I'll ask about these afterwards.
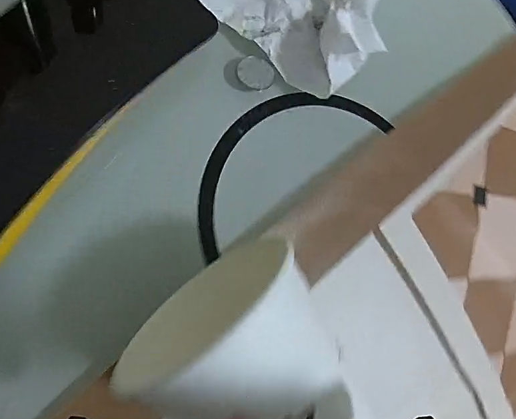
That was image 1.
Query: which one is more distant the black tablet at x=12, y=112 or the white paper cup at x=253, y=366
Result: The black tablet
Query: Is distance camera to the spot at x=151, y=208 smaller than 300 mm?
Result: Yes
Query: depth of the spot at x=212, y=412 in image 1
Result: Approx. 102 mm
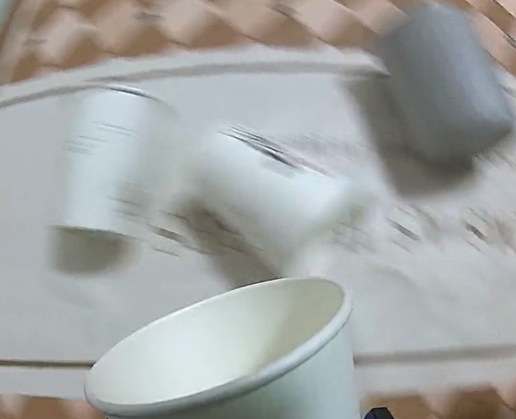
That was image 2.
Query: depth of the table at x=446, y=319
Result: Approx. 246 mm
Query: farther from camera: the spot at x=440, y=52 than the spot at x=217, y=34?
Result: No
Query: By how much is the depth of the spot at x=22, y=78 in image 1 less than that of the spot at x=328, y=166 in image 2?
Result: 142 mm
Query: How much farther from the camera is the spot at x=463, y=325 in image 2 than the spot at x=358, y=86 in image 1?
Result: 42 mm
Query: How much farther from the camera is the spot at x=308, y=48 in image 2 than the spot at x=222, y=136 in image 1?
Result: 143 mm
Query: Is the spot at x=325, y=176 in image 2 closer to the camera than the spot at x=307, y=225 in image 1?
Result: No
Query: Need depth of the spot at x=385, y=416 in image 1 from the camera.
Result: Approx. 181 mm
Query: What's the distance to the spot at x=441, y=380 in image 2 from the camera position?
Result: Approx. 232 mm
